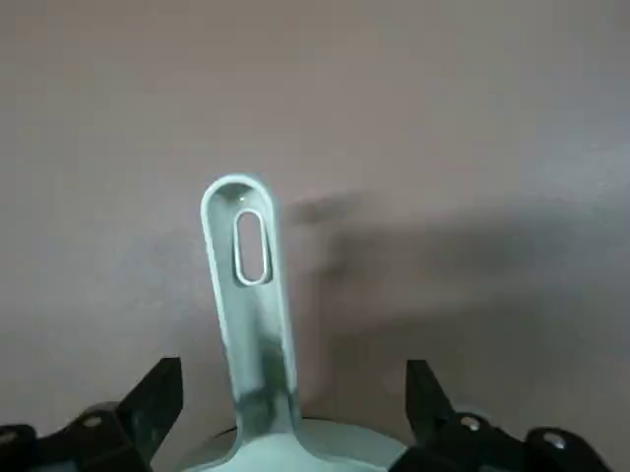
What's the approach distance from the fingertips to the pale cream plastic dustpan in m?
approximately 0.013 metres

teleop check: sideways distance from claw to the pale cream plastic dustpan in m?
left 0.010 metres

